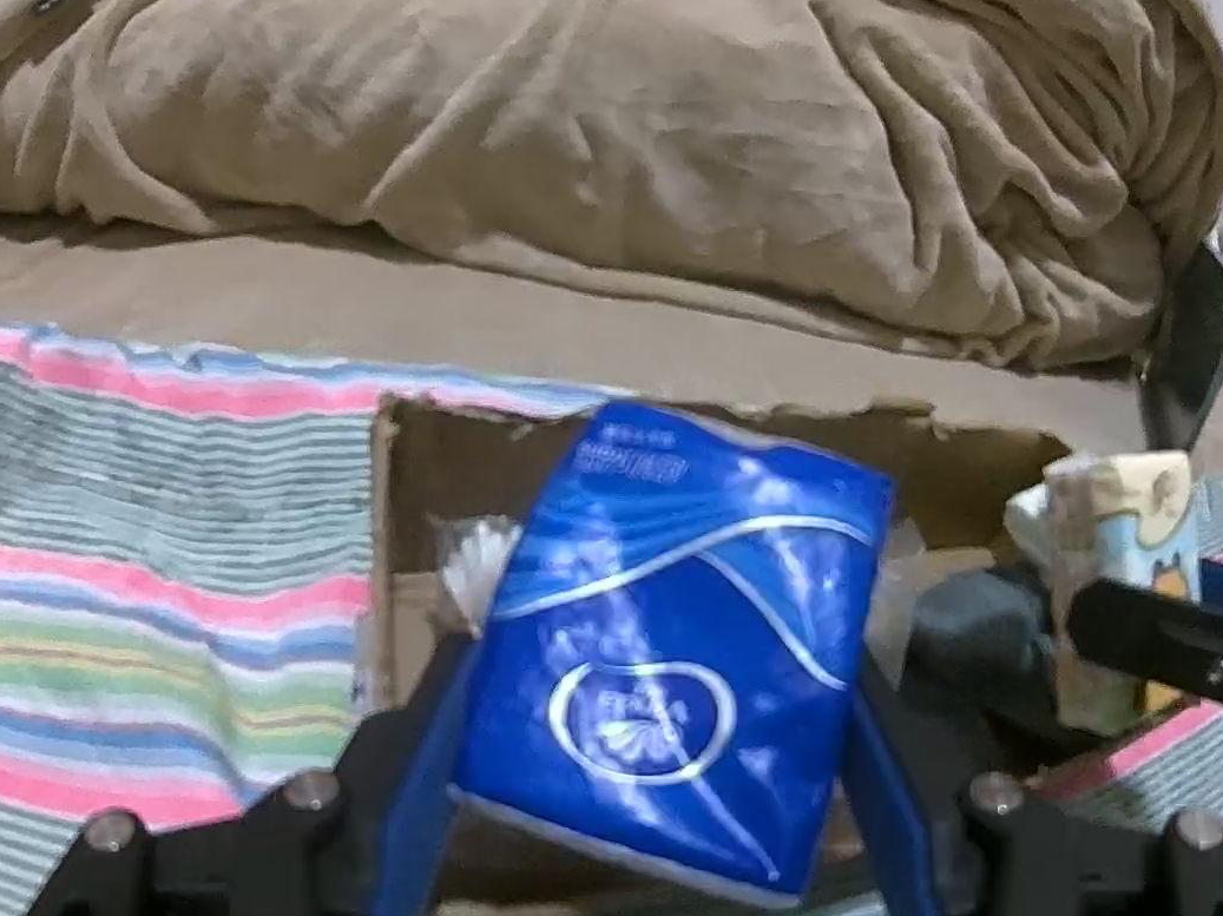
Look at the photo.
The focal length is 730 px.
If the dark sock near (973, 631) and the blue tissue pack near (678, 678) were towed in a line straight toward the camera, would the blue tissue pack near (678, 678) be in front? yes
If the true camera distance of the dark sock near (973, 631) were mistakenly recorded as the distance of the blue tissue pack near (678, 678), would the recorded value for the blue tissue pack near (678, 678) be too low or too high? too high
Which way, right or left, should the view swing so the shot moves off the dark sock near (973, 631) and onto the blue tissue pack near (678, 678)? left
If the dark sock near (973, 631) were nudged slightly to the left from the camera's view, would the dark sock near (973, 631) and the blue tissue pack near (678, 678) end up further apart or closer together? closer together
